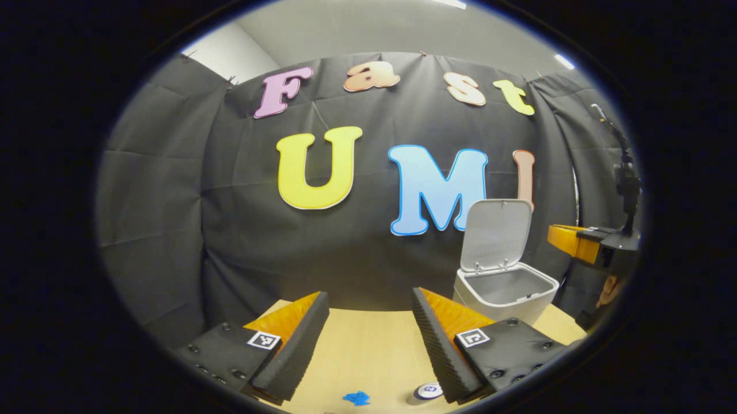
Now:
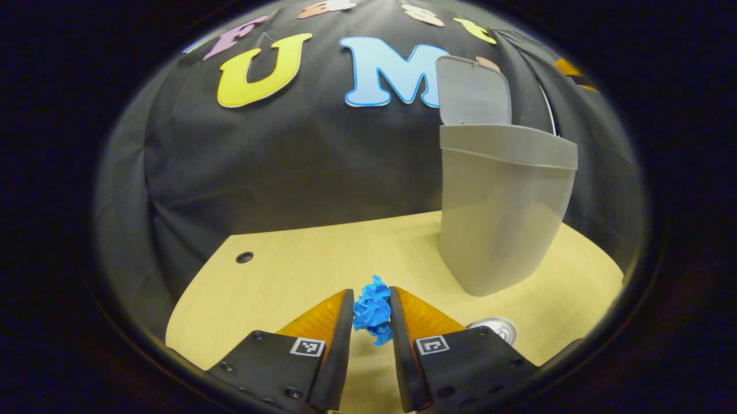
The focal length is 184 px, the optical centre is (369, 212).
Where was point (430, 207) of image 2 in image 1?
hidden
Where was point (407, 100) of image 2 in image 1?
[441, 227]
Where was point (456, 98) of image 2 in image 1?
[476, 244]
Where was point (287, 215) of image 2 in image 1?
[331, 302]
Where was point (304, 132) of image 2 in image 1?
[355, 249]
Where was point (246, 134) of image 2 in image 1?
[305, 238]
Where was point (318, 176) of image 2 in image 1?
[361, 281]
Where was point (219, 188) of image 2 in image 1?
[277, 269]
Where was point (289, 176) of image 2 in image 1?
[339, 277]
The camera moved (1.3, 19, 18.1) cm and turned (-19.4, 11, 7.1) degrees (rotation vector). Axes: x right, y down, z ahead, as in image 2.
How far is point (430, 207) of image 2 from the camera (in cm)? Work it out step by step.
In image 1: hidden, so can't triangulate
Depth by eye: about 60.4 cm
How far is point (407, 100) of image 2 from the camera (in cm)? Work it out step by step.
In image 1: (441, 227)
Lens distortion: too large to triangulate
Depth by eye: about 42.9 cm
